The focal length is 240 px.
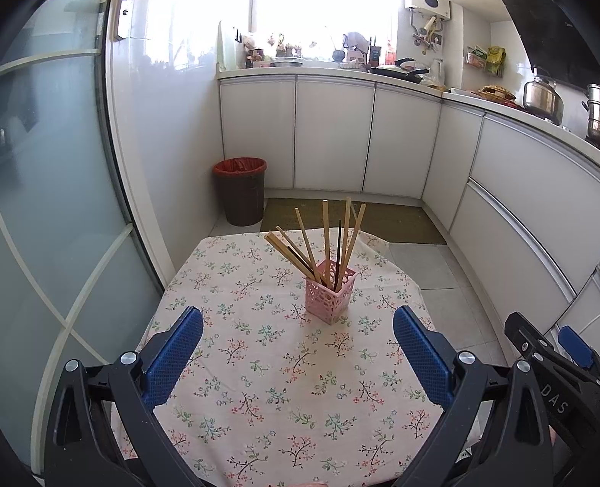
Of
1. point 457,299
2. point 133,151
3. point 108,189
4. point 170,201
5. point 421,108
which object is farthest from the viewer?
point 421,108

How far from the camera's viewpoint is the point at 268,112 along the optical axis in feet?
3.55

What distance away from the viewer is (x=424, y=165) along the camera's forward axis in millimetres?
1216

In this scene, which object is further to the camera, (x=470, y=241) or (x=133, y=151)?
(x=470, y=241)

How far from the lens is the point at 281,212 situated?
1.30 meters

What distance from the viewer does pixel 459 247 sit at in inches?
37.31

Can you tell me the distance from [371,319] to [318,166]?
39.45 inches

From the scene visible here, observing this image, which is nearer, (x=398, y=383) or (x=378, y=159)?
(x=398, y=383)

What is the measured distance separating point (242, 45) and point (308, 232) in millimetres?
1474

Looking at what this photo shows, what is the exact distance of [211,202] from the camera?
1.12 m

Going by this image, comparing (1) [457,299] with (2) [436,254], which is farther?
(2) [436,254]

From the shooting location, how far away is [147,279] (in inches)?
18.72

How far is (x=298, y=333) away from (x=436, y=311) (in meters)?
0.64

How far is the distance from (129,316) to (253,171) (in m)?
0.80

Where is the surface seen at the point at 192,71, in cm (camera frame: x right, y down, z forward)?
(-43.1, -68.8, 68.2)

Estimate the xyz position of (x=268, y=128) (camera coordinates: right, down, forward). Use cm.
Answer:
(-16.6, -60.8, 113.7)

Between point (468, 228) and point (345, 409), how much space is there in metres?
0.95

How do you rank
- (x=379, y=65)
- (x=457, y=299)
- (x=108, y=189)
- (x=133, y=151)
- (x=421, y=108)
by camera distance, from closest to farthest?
(x=108, y=189), (x=133, y=151), (x=457, y=299), (x=421, y=108), (x=379, y=65)

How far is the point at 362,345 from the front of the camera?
0.42 m

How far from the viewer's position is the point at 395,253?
3.472ft

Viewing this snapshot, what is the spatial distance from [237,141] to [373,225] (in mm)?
874

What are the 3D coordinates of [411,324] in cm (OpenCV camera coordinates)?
(5.0, 3.6, 9.4)

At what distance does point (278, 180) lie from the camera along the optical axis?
133.6 centimetres
